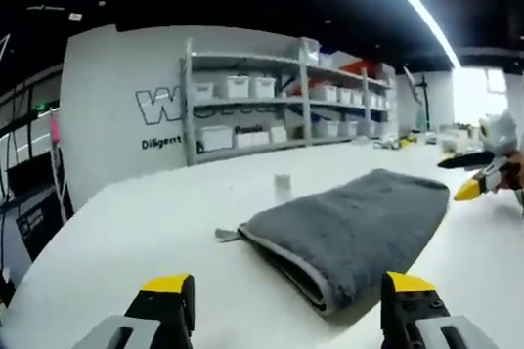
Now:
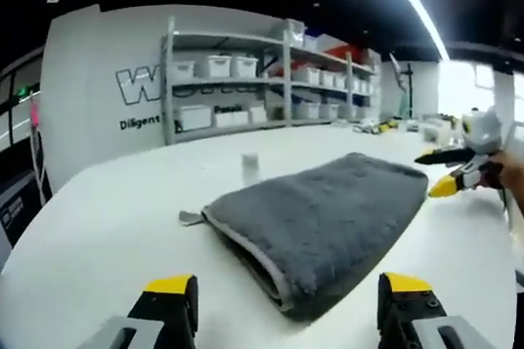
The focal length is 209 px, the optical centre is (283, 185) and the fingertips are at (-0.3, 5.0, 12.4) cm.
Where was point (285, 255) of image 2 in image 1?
[326, 264]
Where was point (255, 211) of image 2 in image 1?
[292, 227]
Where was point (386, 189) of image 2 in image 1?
[410, 202]
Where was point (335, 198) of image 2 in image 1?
[365, 213]
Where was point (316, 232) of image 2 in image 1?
[350, 244]
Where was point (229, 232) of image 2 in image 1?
[270, 245]
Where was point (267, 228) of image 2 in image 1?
[305, 241]
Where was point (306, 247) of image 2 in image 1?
[342, 258]
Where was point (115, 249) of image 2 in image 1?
[149, 264]
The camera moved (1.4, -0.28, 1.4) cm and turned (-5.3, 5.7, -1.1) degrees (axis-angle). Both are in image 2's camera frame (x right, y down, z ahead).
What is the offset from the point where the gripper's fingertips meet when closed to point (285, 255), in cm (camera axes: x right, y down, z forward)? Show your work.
Same point in image 1: (326, 264)
Lens distortion: too large to triangulate
Depth by eye ≈ 13.9 cm
Right of the camera ≈ 0.1 cm
Down from the camera ≈ 4.9 cm
Offset = (right, down, depth) − fingertips = (0.1, 4.9, 13.9) − (-0.3, 5.0, 12.4) = (0.4, -0.1, 1.5) cm
Between the fingers? maybe
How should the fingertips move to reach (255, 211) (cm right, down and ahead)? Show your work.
Same point in image 1: (292, 227)
Lens distortion: small
Without the rotation = (292, 227) rotated by (5.3, -5.7, 1.1) degrees = (271, 207)
Parallax in x = 271 − 255 = 16 px
Pixels from centre = 271 − 283 = -12 px
Depth = (focal length × move right − pixels from centre × move ahead) / parallax = (209 × 1.4 − (-12) × 1.4) / 16 = (292.6 − (-16.8)) / 16 = 309.4 / 16 = 19.3 cm
Right of the camera = (x − centre x) × depth / focal length = (255 − 283) × 19.3 / 209 = -2.6 cm
Down from the camera = (y − centre y) × depth / focal length = (211 − 185) × 19.3 / 209 = 2.4 cm
Offset = (right, down, depth) − fingertips = (-2.6, 2.4, 19.3) − (-0.3, 5.0, 12.4) = (-2.3, -2.6, 6.9) cm
Between the fingers? no
